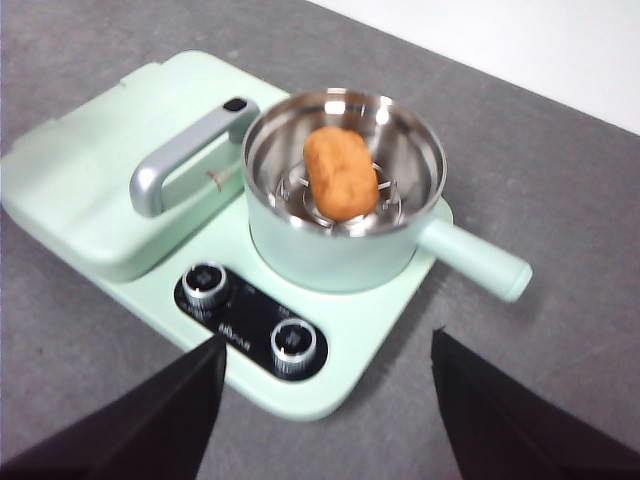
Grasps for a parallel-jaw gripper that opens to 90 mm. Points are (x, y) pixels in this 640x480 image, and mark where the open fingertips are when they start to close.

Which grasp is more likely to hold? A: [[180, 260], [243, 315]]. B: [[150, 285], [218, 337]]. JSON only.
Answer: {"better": "A", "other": "slips"}

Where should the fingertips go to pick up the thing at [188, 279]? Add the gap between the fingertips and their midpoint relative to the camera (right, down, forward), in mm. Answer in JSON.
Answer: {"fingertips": [[182, 268], [231, 314]], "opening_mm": 59, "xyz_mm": [-96, 41, 355]}

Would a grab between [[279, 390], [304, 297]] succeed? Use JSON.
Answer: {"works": false, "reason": "blocked"}

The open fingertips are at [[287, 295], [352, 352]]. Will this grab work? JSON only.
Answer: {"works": false, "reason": "misses"}

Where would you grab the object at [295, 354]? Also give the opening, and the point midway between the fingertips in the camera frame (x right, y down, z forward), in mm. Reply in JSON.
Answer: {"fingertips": [[256, 347], [328, 350]], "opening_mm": 53, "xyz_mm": [-26, 82, 333]}

